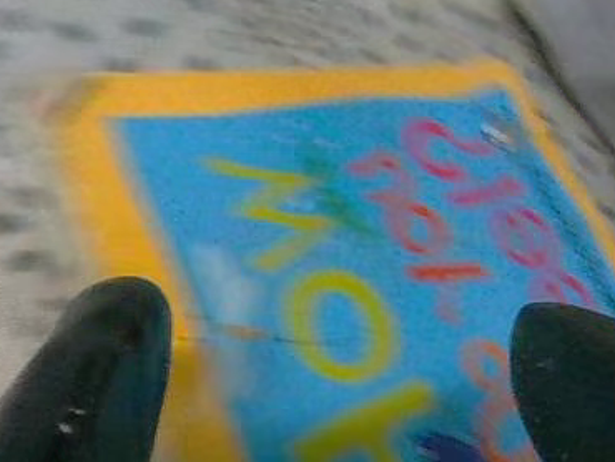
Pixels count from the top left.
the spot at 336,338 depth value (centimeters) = 16
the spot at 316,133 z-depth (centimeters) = 19
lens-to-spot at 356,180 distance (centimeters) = 19
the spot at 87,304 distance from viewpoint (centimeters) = 9
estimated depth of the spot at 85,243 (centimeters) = 15
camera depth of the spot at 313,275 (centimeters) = 17
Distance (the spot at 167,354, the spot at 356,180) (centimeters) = 10
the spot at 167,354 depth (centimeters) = 10
